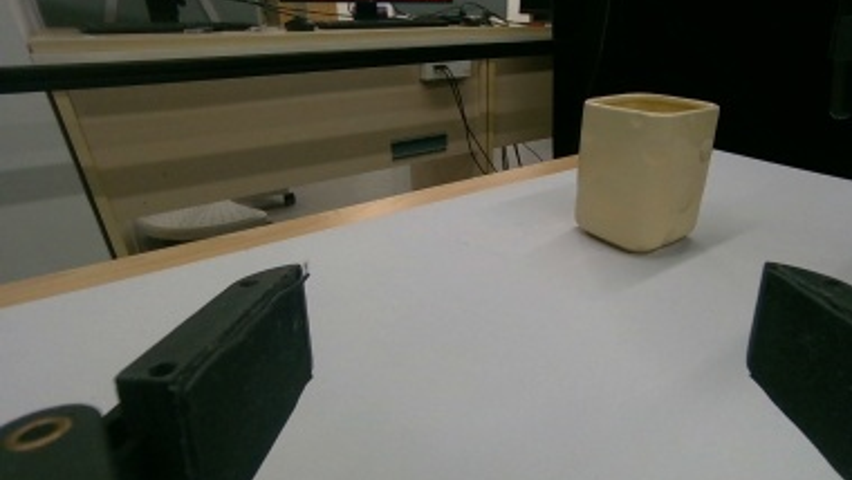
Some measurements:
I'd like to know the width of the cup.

approx. 9.8 centimeters

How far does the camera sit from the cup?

approx. 34.7 centimeters

